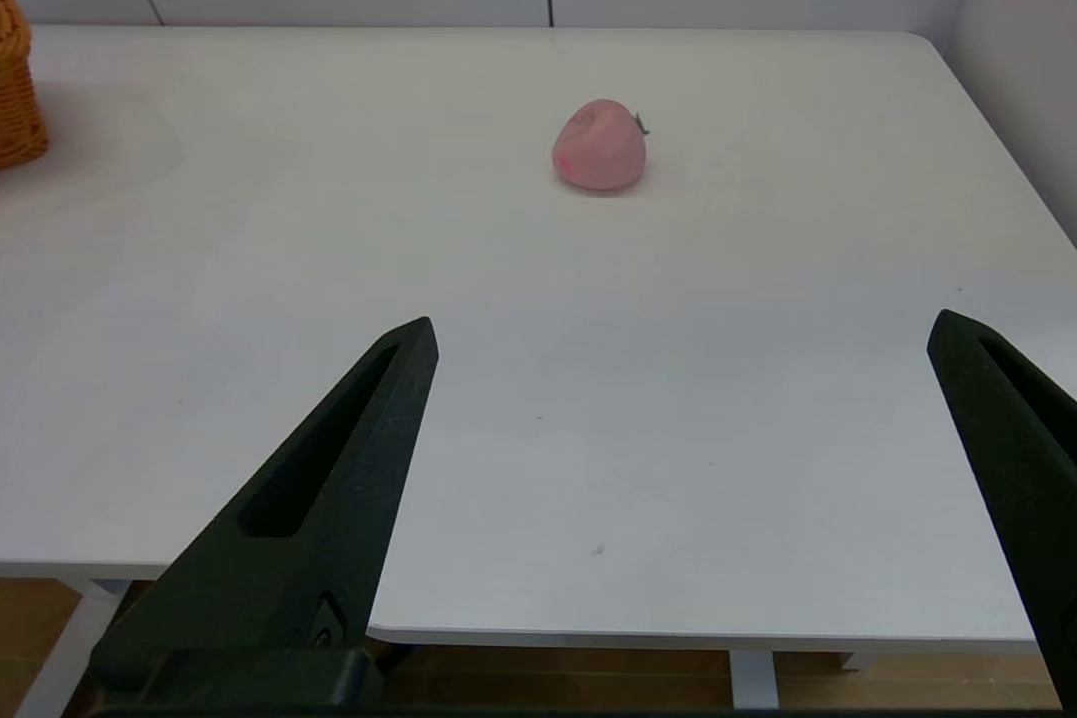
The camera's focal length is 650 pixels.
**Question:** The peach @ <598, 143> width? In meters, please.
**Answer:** Somewhere near 0.058 meters.

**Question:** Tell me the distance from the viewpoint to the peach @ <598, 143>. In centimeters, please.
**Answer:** It's about 39.6 centimeters away.

